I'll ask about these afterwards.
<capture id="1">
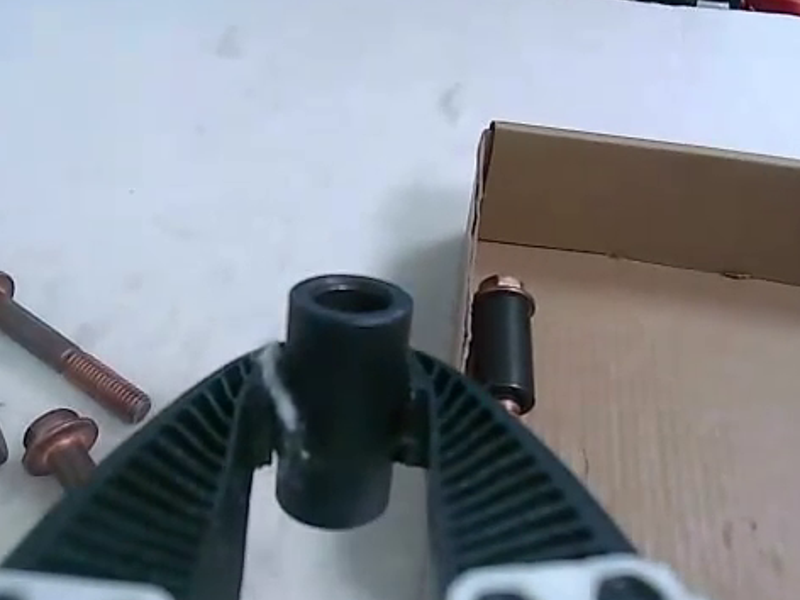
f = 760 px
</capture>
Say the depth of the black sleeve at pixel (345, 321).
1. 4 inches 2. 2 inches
1
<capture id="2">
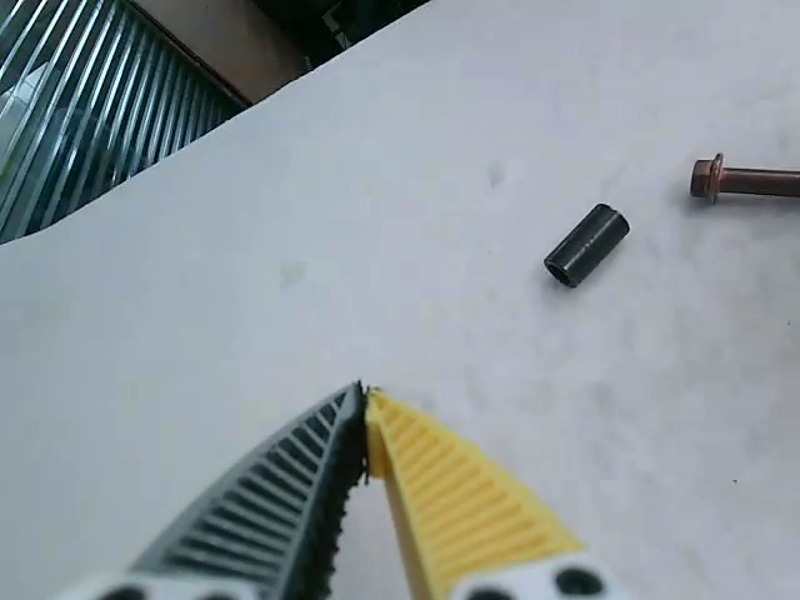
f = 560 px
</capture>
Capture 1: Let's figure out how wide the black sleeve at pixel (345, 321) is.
1 inch
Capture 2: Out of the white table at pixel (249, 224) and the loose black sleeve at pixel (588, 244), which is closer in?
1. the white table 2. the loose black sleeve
2
